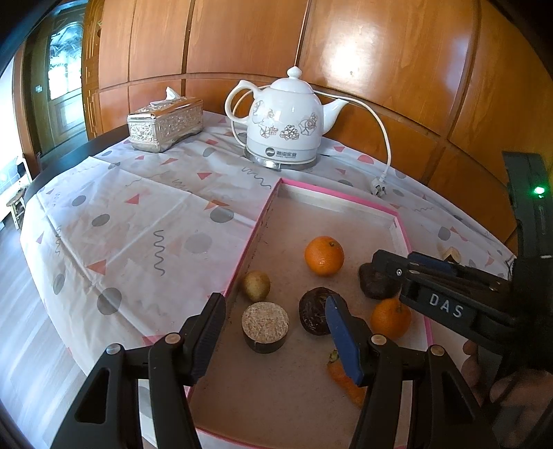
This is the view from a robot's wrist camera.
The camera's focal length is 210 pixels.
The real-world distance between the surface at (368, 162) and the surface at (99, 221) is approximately 0.528 metres.
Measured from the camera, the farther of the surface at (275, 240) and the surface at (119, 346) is the surface at (275, 240).
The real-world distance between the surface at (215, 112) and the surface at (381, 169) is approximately 0.501 metres.
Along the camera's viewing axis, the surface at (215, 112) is 0.551 metres out.
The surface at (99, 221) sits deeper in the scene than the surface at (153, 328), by 0.077 metres.
